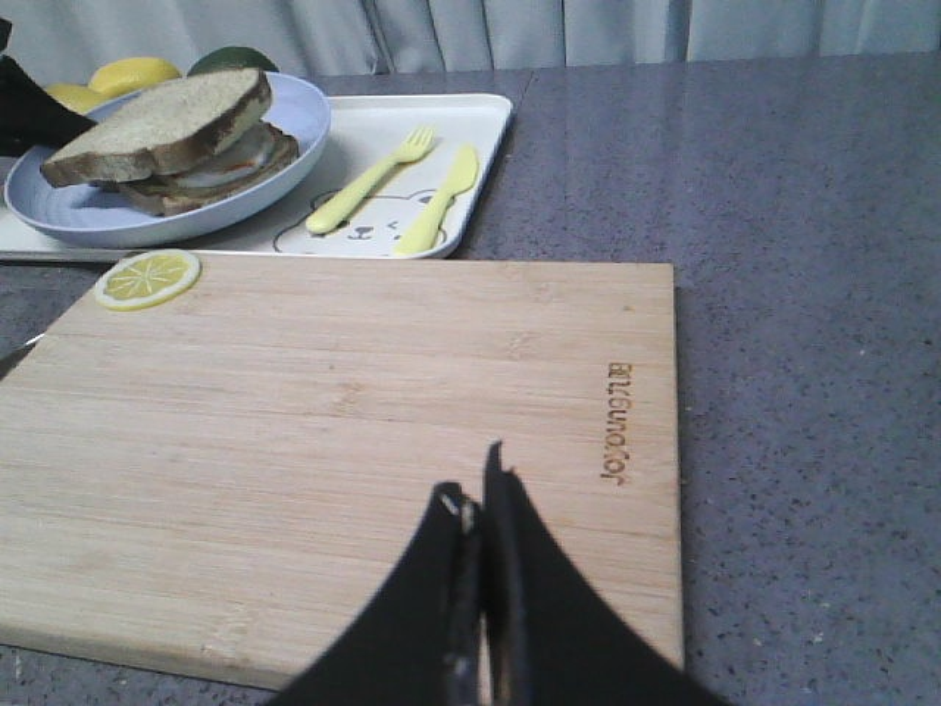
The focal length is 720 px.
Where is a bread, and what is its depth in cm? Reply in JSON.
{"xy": [181, 121], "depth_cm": 46.3}
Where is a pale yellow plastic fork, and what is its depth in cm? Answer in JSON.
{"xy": [325, 219], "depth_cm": 47.7}
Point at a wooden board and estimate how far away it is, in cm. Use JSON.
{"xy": [224, 455], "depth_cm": 30.5}
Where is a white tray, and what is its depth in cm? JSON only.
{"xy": [371, 124], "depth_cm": 61.9}
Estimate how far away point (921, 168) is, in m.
0.47
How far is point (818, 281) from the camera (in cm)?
38.7
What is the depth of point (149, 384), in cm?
34.7
